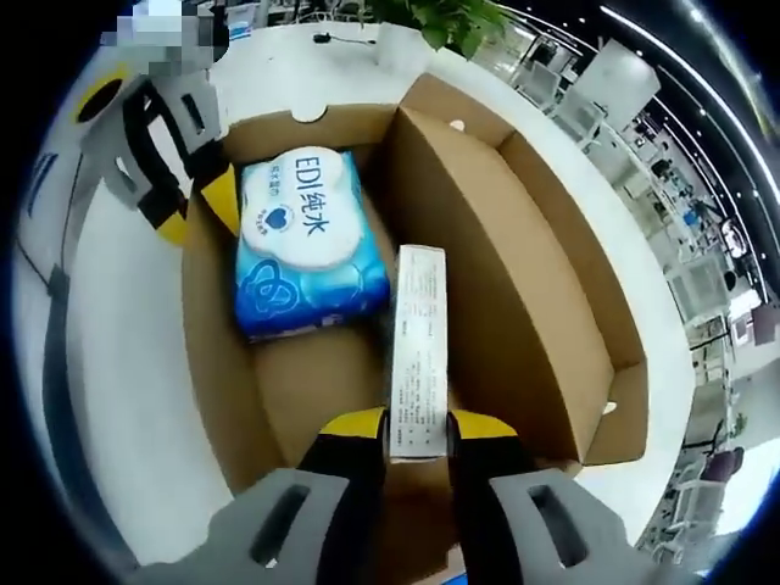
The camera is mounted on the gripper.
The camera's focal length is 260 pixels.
Q: Tell me if the narrow white carton is wider than 0.47 inches. Answer yes or no.
A: Yes.
Q: how far away is the wipes pack from the camera in this shot
(Unit: inches)
A: 5.3 inches.
Q: Give me the depth of the narrow white carton. (Unit: inches)
A: 4.9 inches.
